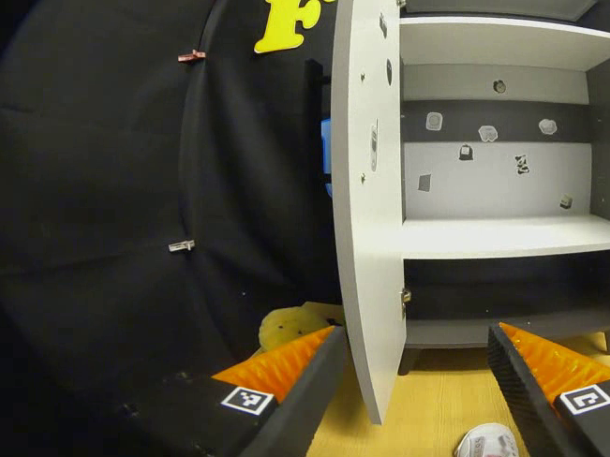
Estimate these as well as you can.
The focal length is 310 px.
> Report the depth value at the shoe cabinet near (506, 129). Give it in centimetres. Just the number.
55
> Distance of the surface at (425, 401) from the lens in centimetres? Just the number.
45
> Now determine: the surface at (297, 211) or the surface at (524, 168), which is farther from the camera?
surface at (297, 211)
